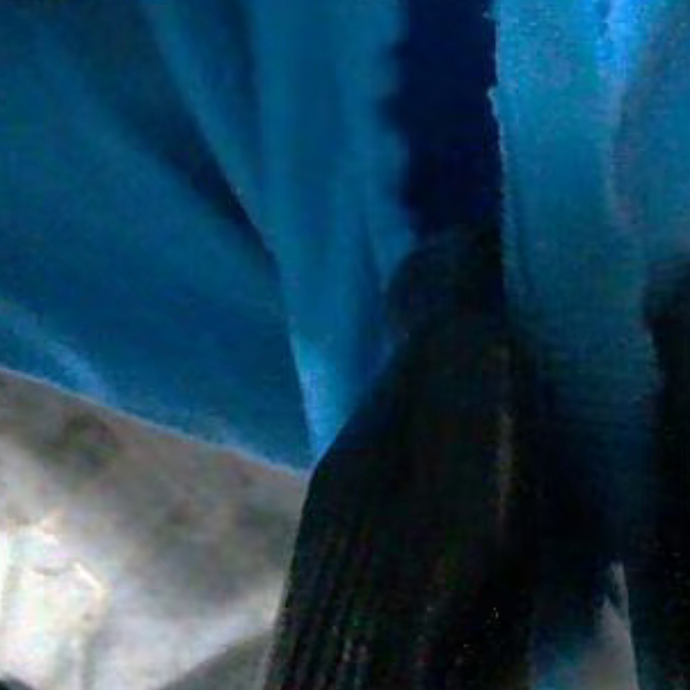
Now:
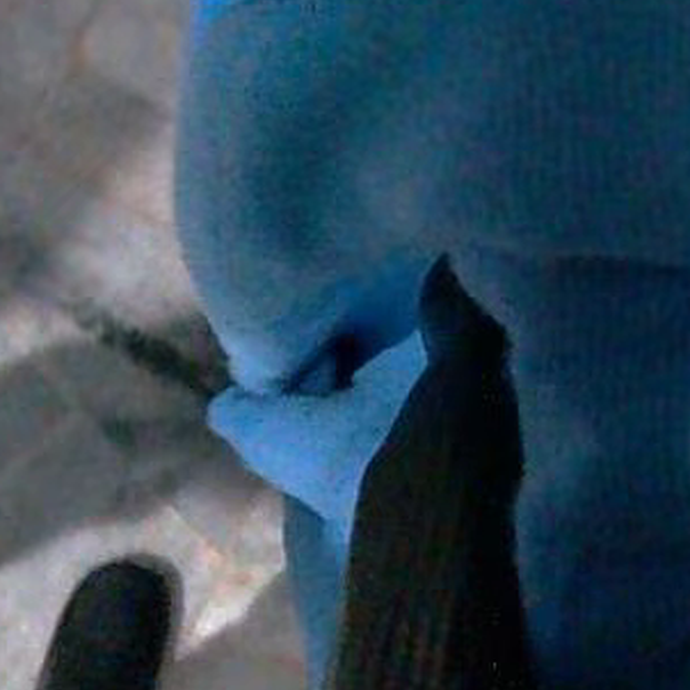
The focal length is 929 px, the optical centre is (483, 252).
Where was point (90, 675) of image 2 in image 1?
out of view
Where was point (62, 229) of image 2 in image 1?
hidden
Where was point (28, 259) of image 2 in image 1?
[283, 536]
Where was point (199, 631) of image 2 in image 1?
out of view
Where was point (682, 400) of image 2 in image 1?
on the gripper
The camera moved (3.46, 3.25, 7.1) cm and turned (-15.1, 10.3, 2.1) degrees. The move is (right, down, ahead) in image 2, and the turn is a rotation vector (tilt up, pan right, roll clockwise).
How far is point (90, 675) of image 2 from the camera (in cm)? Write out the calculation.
In image 1: out of view, so can't triangulate
Depth ≈ 56.3 cm
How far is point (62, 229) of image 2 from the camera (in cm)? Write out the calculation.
In image 1: hidden, so can't triangulate
Depth ≈ 64.2 cm
